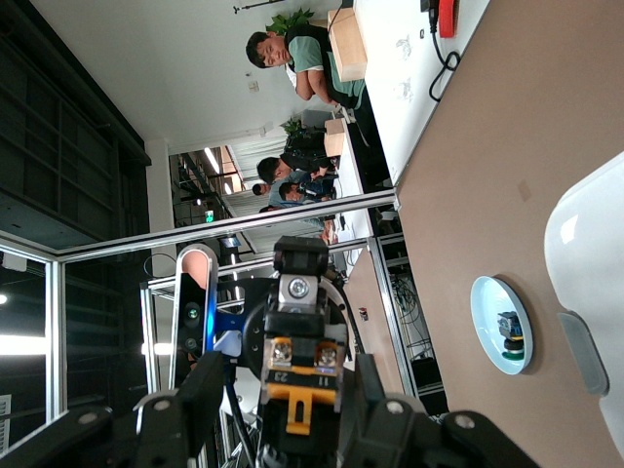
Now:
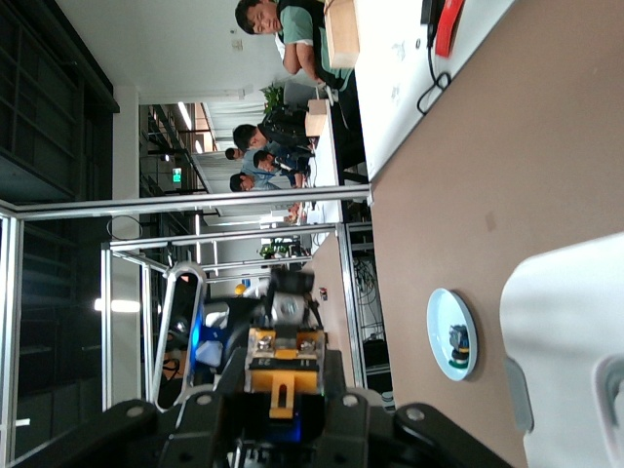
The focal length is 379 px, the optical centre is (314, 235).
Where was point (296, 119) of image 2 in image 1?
[316, 144]
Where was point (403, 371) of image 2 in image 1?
[455, 379]
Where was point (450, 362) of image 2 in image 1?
[504, 354]
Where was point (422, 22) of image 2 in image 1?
[423, 10]
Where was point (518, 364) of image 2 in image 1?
[577, 314]
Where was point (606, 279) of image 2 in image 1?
out of view
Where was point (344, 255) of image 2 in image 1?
[379, 270]
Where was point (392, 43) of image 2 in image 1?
[397, 40]
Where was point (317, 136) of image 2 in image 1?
[338, 156]
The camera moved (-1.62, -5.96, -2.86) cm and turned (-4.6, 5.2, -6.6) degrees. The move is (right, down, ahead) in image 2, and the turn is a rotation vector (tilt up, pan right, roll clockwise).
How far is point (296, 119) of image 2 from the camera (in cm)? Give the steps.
Same point in image 1: (316, 144)
Lens distortion: small
With the camera's turn undone = (316, 144) rotated by (4.6, -5.2, 6.6) degrees = (294, 110)
Disparity in y = 110 - 119 = -9 px, too small to triangulate
Estimated depth ≈ 241.2 cm
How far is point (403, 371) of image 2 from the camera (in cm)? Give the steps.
Same point in image 1: (455, 379)
Lens distortion: small
With the camera's turn undone = (455, 379) rotated by (4.6, -5.2, 6.6) degrees = (399, 354)
Disparity in y = 354 - 371 = -17 px
Pixels from centre = 354 - 235 = 119 px
Depth = (focal length · move down - pixels from centre · move ahead) / disparity = (379 · (-5.96) - 119 · (-2.86)) / (-17) = (-2258.84 - (-340.34)) / (-17) = -1918.5 / (-17) = 112.9 cm
